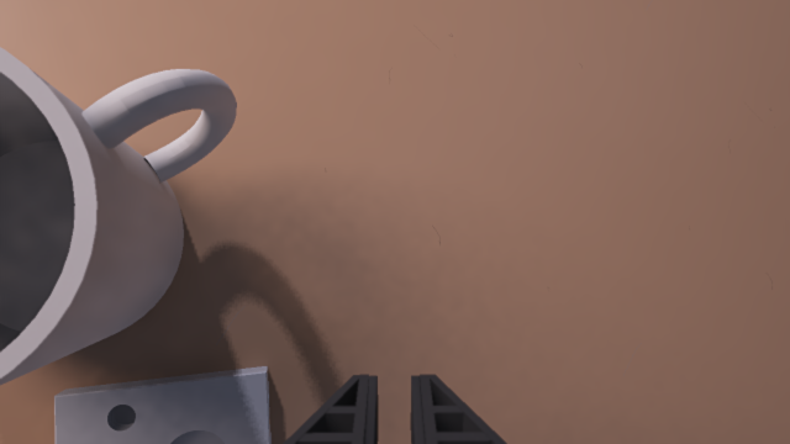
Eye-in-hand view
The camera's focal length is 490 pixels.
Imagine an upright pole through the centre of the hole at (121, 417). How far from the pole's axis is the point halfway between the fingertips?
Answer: 0.082 meters
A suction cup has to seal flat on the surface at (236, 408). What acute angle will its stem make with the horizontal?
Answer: 90 degrees
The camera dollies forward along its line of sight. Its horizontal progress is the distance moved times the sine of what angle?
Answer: 14 degrees
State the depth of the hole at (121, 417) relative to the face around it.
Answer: 0.007 meters
